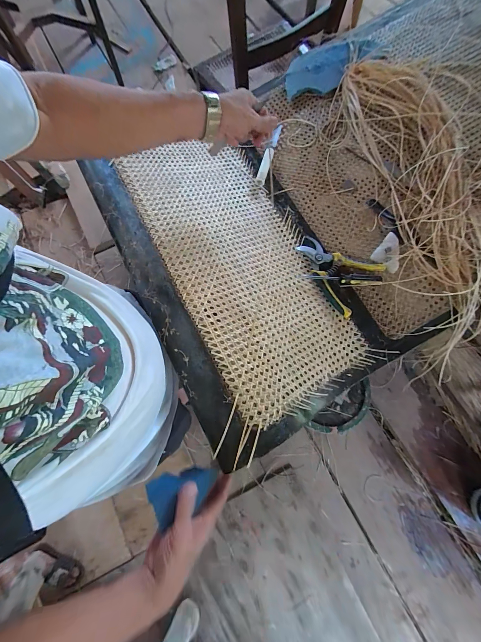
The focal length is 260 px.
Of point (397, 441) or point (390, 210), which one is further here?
point (397, 441)

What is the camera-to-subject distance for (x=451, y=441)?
1.139 meters

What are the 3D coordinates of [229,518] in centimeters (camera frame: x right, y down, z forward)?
(-4.7, 84.1, 110.6)

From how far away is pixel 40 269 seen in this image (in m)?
0.251

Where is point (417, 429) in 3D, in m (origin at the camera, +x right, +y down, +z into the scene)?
(0.794, 0.485, 1.160)

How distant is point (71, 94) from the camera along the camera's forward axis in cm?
31.2

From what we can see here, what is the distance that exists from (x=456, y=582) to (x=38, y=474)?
1.581m

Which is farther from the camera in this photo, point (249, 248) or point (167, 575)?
point (249, 248)

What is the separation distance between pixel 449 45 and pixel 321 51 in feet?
1.005

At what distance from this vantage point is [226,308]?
1.518 ft

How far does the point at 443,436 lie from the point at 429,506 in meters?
0.297

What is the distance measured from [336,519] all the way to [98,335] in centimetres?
128.6

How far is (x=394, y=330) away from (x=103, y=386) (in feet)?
1.744

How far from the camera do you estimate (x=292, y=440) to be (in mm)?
1186

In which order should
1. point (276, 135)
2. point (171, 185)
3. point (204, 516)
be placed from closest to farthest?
point (204, 516), point (171, 185), point (276, 135)

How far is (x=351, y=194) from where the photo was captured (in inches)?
23.41

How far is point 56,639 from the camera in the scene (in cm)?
26.3

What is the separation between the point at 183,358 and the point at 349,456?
1066 mm

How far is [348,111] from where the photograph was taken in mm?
600

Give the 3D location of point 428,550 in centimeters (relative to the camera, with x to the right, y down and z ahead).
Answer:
(76.8, 93.4, 105.6)

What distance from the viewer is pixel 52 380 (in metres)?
0.198

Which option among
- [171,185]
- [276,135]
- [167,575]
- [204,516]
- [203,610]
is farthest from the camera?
[203,610]

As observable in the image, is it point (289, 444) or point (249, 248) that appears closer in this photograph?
point (249, 248)
